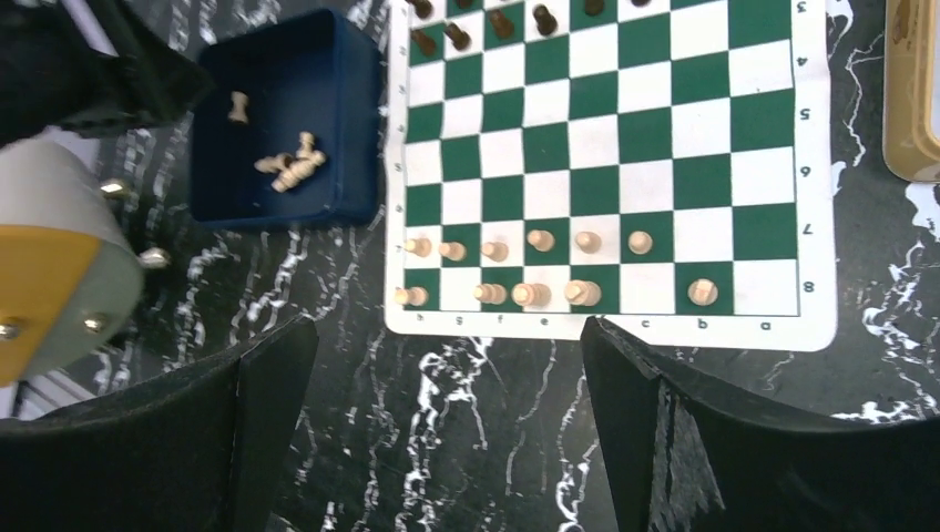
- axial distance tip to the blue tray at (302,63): 399 mm
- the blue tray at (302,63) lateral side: left
